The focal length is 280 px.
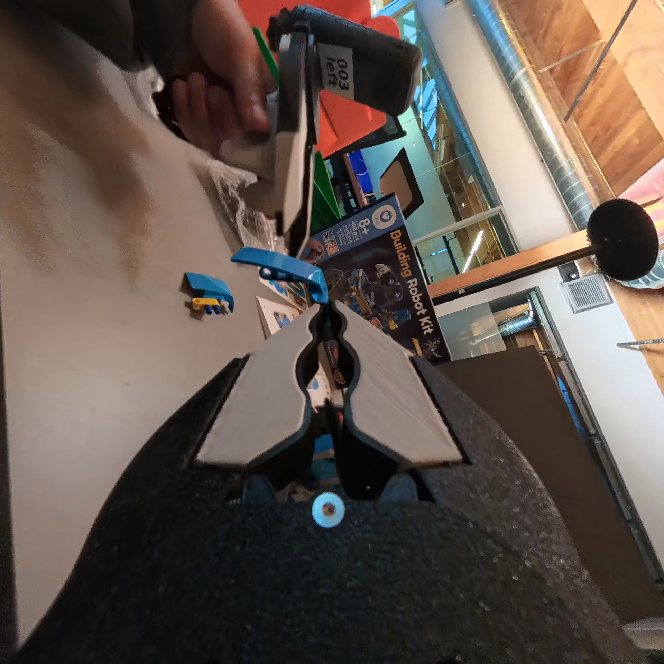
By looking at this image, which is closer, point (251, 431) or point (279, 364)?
point (251, 431)

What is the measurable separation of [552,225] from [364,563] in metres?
4.448

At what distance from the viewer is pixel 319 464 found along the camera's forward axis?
0.694 ft

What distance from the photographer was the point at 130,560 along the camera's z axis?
4.8 centimetres

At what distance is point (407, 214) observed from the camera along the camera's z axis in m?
1.937

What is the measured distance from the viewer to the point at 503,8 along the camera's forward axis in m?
3.049

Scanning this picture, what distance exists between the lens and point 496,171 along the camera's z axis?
361.6 cm

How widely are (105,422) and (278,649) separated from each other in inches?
6.87

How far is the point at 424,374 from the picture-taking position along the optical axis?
0.289ft

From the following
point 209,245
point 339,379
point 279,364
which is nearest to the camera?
point 279,364

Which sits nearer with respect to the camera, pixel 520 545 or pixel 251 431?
pixel 520 545

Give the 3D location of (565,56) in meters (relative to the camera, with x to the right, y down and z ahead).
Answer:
(2.773, -3.271, 3.312)

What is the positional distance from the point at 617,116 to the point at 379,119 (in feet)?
13.337

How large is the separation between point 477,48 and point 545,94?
171.8cm

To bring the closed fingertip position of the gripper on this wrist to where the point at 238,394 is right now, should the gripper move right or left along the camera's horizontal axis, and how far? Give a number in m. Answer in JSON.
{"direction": "left", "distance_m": 0.026}

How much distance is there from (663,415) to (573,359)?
933mm

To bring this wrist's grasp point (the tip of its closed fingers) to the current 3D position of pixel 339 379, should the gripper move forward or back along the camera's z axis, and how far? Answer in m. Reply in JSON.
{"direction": "forward", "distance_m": 0.407}

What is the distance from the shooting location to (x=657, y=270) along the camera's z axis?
207.7 centimetres

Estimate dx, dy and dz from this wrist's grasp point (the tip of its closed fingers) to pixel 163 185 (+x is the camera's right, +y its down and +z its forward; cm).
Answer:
(-16.2, -12.7, 11.8)

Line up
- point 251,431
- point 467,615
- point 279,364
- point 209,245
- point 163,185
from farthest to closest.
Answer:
point 209,245 > point 163,185 > point 279,364 > point 251,431 > point 467,615

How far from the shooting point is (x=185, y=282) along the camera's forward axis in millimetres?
256

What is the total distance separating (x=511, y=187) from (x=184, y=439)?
15.015ft

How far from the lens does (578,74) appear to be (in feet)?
10.284

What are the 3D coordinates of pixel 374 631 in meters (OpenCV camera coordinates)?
(0.006, 0.041, 0.039)

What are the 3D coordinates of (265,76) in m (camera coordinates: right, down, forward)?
(-0.049, -0.188, 0.205)

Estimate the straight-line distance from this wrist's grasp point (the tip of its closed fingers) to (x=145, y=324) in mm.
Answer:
146
